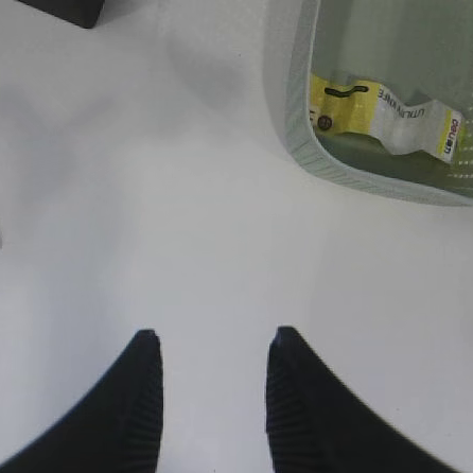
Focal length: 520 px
Exercise: find the lateral displacement from the fingertips to the waste paper seen at (385, 111). Report lengths in millimetres. Tell me briefly. 124 mm to the right.
Quick one: fingertip distance to the basket seen at (300, 127), in millimetres? Tell me briefly. About 205 mm straight-line.
Gripper-frame vertical error to the waste paper seen at (385, 111), in millimetres? Tell me briefly. 1 mm up in the wrist view.
Estimate the distance from the camera to the waste paper seen at (385, 111). Report lengths in millimetres. Answer in a sentence. Its depth is about 359 mm.
